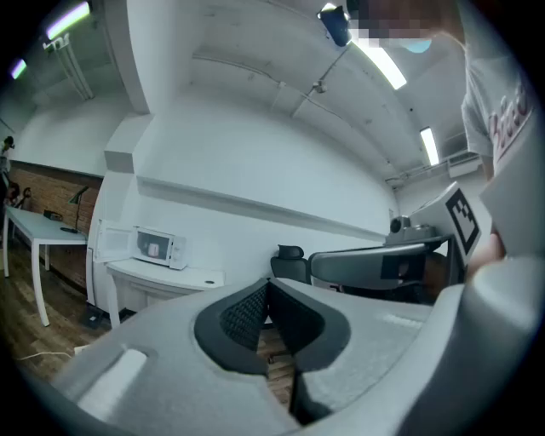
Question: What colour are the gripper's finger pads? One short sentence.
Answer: The finger pads are black.

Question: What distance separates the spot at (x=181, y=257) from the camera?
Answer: Around 0.81m.

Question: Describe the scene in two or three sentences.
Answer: A wide-angle view from a gripper shows a room with pale walls, a wooden floor and lit ceiling lights. A white microwave with its door open sits on a table, with another table to the left and a dark chair near the middle. A person in a light printed shirt is close by on the right, near a device with a black-and-white square marker.

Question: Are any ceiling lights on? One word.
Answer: Yes

